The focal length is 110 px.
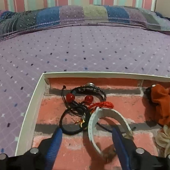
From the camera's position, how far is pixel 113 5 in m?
1.120

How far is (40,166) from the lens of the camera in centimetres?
5.2

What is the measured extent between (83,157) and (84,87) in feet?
0.402

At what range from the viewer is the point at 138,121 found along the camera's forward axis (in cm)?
17.5

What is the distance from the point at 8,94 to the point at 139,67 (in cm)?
35.3

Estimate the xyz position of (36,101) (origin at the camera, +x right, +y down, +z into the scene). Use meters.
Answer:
(-0.084, 0.027, 0.185)

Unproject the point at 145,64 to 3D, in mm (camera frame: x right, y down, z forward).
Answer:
(184, -67, 316)

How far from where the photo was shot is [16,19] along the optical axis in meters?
0.674

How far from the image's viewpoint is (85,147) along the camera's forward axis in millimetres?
145

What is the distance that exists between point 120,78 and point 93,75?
0.055 meters

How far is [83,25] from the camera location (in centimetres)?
68.4

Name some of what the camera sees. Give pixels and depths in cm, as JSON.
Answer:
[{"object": "white-strap watch", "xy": [104, 119], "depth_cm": 17.9}]

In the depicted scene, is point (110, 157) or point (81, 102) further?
point (81, 102)

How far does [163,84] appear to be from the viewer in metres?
0.229

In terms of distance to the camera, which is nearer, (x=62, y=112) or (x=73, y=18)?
(x=62, y=112)

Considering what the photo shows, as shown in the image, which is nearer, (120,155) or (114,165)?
(120,155)

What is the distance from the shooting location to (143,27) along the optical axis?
725 millimetres

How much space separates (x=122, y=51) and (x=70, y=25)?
1.515 ft
